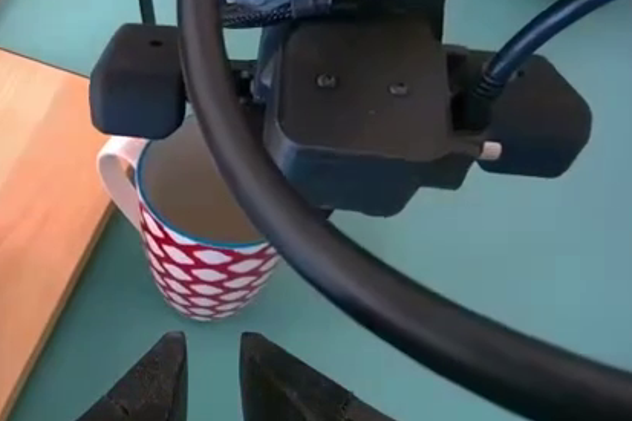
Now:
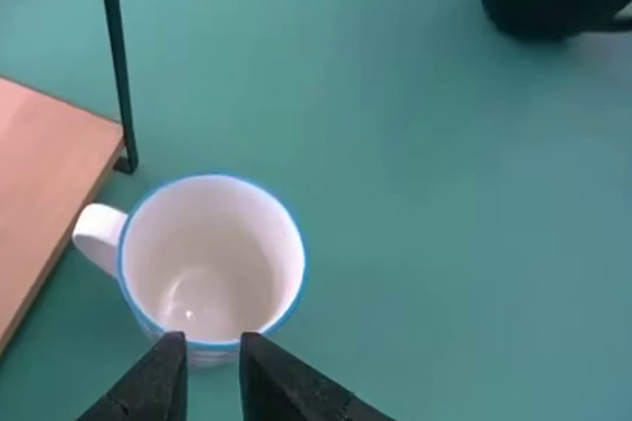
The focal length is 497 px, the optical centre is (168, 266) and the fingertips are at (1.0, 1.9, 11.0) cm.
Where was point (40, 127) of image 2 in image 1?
[78, 107]
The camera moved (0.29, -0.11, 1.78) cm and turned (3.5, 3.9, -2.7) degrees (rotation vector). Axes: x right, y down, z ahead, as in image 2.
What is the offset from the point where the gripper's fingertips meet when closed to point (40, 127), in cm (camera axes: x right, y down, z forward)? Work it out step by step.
Same point in image 1: (78, 107)
Lens distortion: small
Without the rotation = (78, 107) rotated by (-3.5, -3.9, 2.7) degrees = (51, 133)
Disparity in x = 51 - 40 = 11 px
Pixels from centre = 51 - 168 = -117 px
Depth = (focal length * move right - pixels from centre * move ahead) / disparity = (497 * 0.29 - (-117) * 1.78) / 11 = (144.13 - (-208.26)) / 11 = 352.39 / 11 = 32.0 cm
Right of the camera = (x - centre x) * depth / focal length = (40 - 168) * 32.0 / 497 = -8.2 cm
Down from the camera = (y - centre y) * depth / focal length = (127 - 266) * 32.0 / 497 = -8.9 cm
Offset = (right, down, depth) - fingertips = (-8.2, -8.9, 32.0) - (1.0, 1.9, 11.0) = (-9.2, -10.8, 21.0) cm
Is that point where the fingertips would close? no
